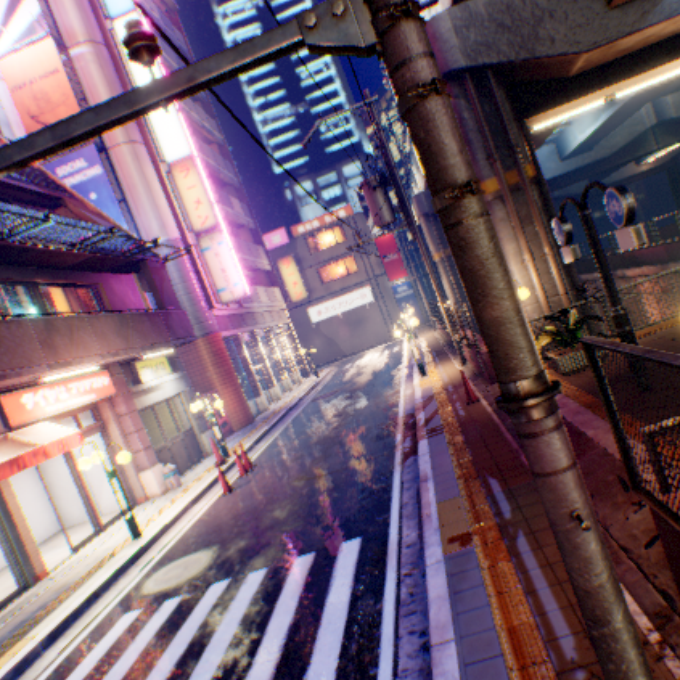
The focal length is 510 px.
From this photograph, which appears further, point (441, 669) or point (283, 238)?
point (283, 238)

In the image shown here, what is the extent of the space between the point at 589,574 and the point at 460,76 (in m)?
13.5

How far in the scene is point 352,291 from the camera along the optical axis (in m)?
47.4

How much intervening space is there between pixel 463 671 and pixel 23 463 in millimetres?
9723

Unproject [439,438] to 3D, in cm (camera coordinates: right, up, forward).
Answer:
(210, -204, 1054)

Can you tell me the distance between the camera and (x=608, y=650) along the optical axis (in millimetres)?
2182

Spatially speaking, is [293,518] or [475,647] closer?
[475,647]

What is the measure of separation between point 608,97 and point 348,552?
1447 centimetres

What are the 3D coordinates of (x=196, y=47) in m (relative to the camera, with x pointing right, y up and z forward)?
(-20.21, 41.92, 75.76)

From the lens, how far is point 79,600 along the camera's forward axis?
9258 millimetres

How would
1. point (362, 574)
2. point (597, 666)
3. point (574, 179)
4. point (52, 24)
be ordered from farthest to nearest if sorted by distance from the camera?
point (574, 179) > point (52, 24) > point (362, 574) > point (597, 666)

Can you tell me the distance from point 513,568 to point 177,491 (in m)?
12.3

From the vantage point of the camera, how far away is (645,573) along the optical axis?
4189 mm

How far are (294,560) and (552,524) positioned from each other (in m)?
6.46

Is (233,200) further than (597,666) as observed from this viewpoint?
Yes

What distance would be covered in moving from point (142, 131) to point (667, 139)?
32.5 meters

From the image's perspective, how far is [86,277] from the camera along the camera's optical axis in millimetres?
16675

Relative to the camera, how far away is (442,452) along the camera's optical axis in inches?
376

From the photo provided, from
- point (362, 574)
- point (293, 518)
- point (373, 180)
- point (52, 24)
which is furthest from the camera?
point (52, 24)

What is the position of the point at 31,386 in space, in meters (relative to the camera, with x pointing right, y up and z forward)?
(-7.18, -1.10, 12.54)

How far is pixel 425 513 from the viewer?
23.7ft

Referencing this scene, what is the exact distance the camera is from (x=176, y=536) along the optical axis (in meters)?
11.7

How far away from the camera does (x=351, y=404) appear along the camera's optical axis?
2031 centimetres
